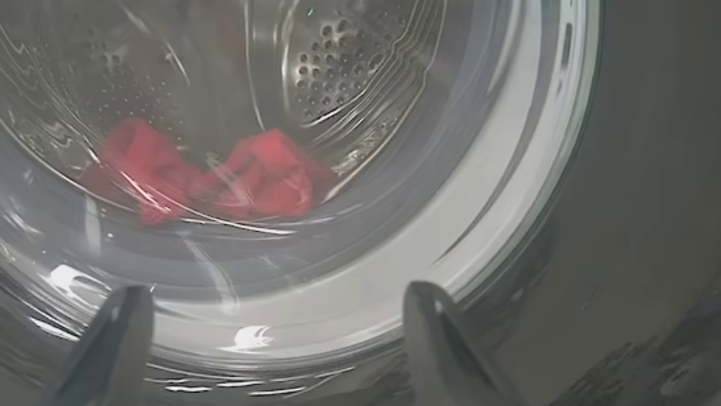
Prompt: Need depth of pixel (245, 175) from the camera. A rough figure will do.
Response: 0.41 m.

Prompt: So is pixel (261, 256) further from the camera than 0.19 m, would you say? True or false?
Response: True.

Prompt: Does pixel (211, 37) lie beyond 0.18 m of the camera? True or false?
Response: True.

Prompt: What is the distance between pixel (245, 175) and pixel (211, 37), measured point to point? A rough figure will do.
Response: 0.09 m.

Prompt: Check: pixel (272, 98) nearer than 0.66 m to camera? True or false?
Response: True.

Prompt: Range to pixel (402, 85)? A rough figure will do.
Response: 0.38 m.

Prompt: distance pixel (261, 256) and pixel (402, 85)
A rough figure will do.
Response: 0.13 m.

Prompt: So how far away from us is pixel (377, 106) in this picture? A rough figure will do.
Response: 0.39 m.

